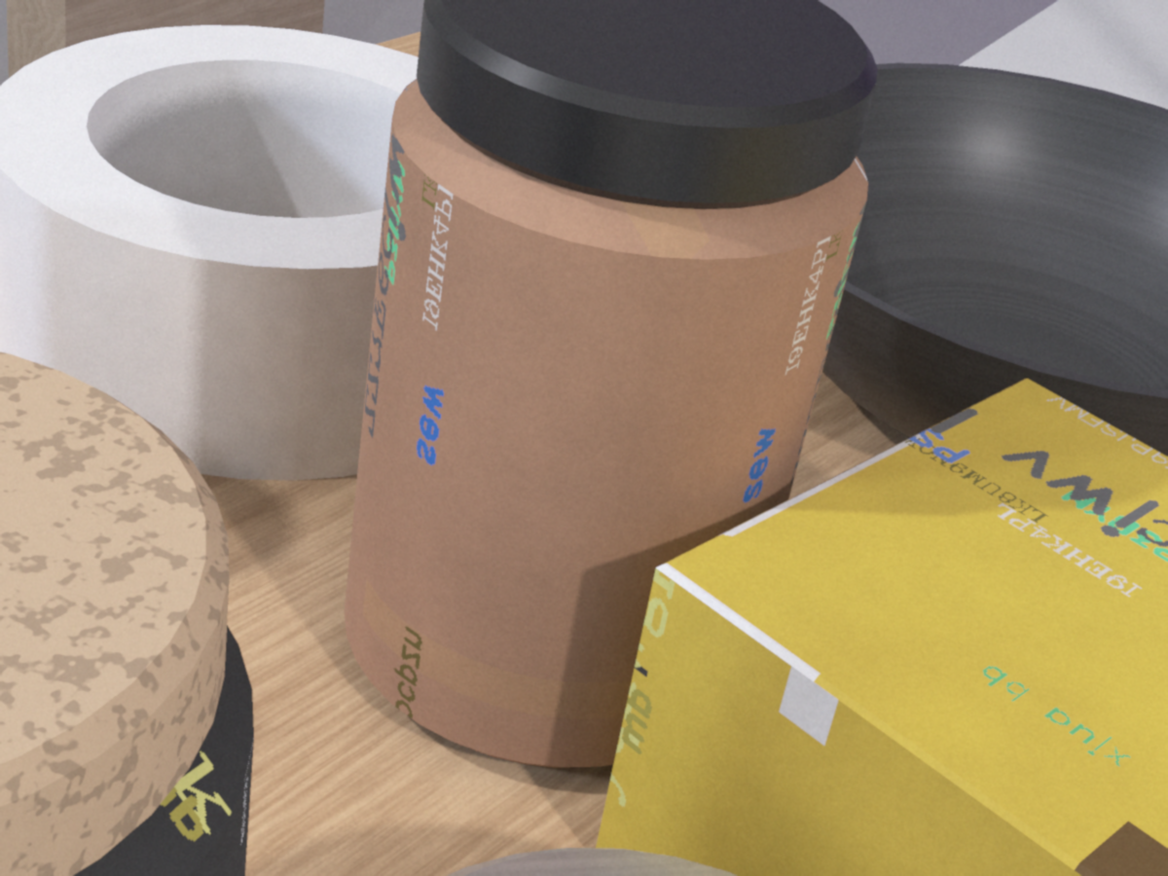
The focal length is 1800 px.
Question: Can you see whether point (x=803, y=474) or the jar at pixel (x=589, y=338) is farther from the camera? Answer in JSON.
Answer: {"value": "point (x=803, y=474)"}

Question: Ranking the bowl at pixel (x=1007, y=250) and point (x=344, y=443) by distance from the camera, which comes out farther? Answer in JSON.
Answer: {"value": "bowl at pixel (x=1007, y=250)"}

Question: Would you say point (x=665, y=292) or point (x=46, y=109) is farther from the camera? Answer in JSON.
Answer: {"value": "point (x=46, y=109)"}

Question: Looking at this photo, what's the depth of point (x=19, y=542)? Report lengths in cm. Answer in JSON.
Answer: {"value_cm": 15.0}

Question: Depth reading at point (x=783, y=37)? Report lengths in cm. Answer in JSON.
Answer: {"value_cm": 26.2}

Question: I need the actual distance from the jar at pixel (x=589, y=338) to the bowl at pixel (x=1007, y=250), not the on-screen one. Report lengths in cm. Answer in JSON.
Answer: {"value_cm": 24.6}

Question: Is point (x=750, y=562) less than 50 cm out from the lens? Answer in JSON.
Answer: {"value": true}

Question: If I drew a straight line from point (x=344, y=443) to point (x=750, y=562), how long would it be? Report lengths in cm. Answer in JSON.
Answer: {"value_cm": 12.4}

